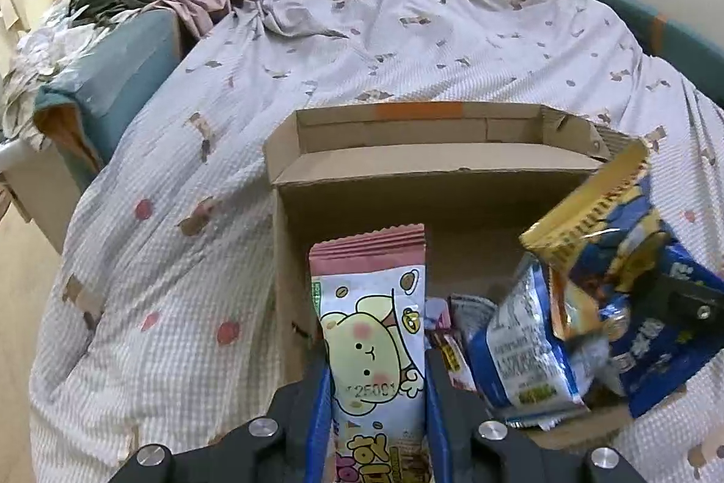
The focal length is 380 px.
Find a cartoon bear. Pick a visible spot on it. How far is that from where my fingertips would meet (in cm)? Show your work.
Where the fingertips would meet: at (375, 360), depth ≈ 13.1 cm
Cartoon bear: at (372, 368), depth ≈ 10.4 cm
Ahead = object depth - fingertip depth = 10.4 - 13.1 = -2.7 cm
Right of the fingertips ≈ -0.1 cm
Down from the fingertips ≈ -0.5 cm
Distance = √(ahead² + right² + down²) = √((-2.7)² + (-0.1)² + (-0.5)²) = 2.7 cm
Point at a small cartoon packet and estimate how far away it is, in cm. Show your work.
Position in the image: (368, 280)
Opposite edges: (331, 373), (424, 367)
Apparent size = √((424 - 331)² + (373 - 367)²) = 93 px
Actual size ≈ 2.7 cm
Distance from the camera = focal length × actual size / apparent size = 380 × 2.7 / 93 = 11.0 cm
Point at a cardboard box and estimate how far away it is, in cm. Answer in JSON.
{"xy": [473, 172], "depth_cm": 23.8}
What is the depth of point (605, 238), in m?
0.13
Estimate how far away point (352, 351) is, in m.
0.10
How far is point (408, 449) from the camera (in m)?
0.10
